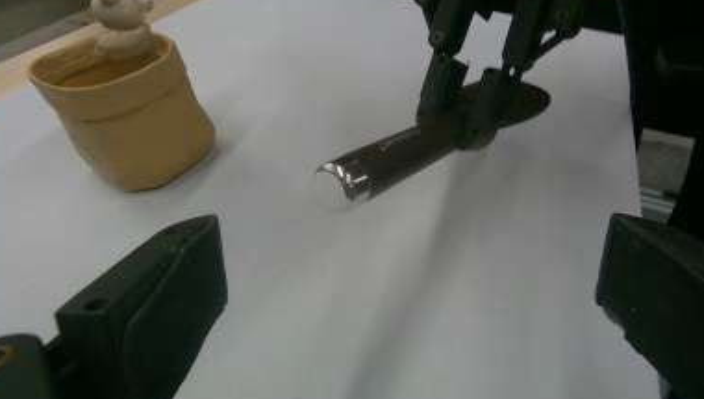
Input: What's the z-distance of the point at [565, 25] from the camera? I need it in m.
Output: about 0.162 metres
Input: What's the z-distance of the point at [273, 219] from the camera? I need it in m.
Output: about 0.254 metres
Input: What's the z-distance of the cup at [125, 121] from the camera? I need it in m.
Output: about 0.232 metres
Input: What's the z-distance of the tube at [393, 153] from the camera? I need it in m.
Output: about 0.154 metres
Input: What's the z-distance of the point at [630, 192] from the camera? I need it in m.
Output: about 0.277 metres
Input: What's the z-distance of the point at [567, 366] from the camera? I need it in m.
Output: about 0.189 metres
Input: What's the depth to the point at [389, 177]? I need it in m.
Output: about 0.150 metres
Input: Please compute the straight-line distance between the cup at [125, 121] and the tube at [393, 153]. I need it in m.
Output: about 0.166 metres
